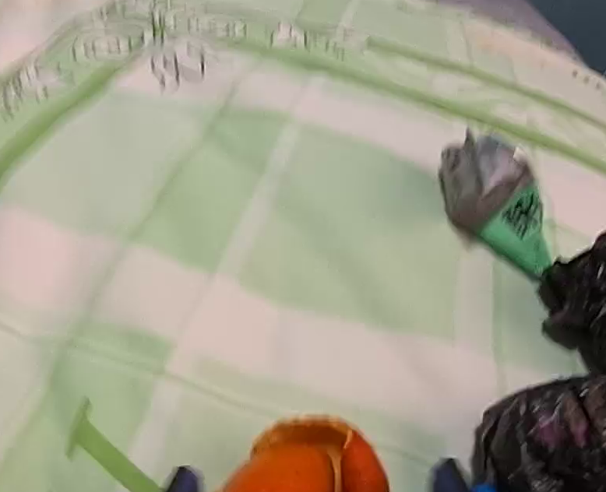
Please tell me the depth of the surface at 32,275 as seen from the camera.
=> 178 mm
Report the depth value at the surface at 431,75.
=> 379 mm
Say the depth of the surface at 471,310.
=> 206 mm
